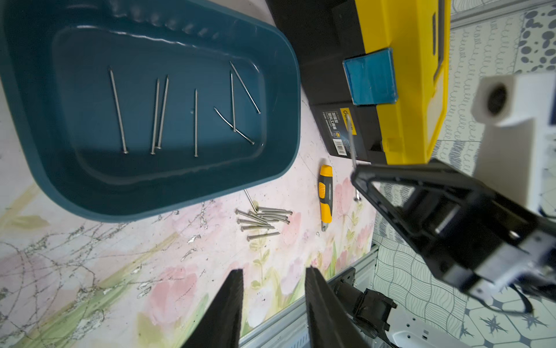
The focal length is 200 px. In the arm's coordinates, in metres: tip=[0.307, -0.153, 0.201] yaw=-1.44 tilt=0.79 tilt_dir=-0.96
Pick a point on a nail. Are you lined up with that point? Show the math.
Nail: pixel (126, 151)
Going straight down, the gripper lands at: (170, 199)
Error right in the picture ≈ -0.038 m
Error up in the picture ≈ 0.055 m
Picture right, in the arm's axes = (cos(yaw), sin(yaw)) = (cos(-1.44), sin(-1.44)) = (0.130, -0.991)
Picture up, in the arm's axes = (-sin(yaw), cos(yaw)) = (0.991, 0.130)
Move = error right * picture right + error up * picture up = -0.038 * (0.130, -0.991) + 0.055 * (0.991, 0.130) = (0.050, 0.045) m
New position = tip + move = (0.307, -0.153) + (0.050, 0.045) = (0.357, -0.108) m
Length of the move = sqrt(0.050^2 + 0.045^2) = 0.067 m
Lined up (within 0.02 m)? 0.067 >= 0.02, so no
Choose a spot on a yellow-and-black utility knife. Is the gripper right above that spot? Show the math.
Yellow-and-black utility knife: pixel (325, 178)
Going straight down, the gripper lands at: (170, 199)
Error right in the picture ≈ 0.295 m
Error up in the picture ≈ -0.010 m (measured in the arm's xy plane; from this camera angle, the point appears above the landing spot)
Picture right, in the arm's axes = (cos(yaw), sin(yaw)) = (cos(-1.44), sin(-1.44)) = (0.130, -0.991)
Picture up, in the arm's axes = (-sin(yaw), cos(yaw)) = (0.991, 0.130)
Move = error right * picture right + error up * picture up = 0.295 * (0.130, -0.991) + (-0.010) * (0.991, 0.130) = (0.028, -0.294) m
New position = tip + move = (0.307, -0.153) + (0.028, -0.294) = (0.335, -0.447) m
Length of the move = sqrt(0.028^2 + (-0.294)^2) = 0.295 m
Lined up (within 0.02 m)? 0.295 >= 0.02, so no
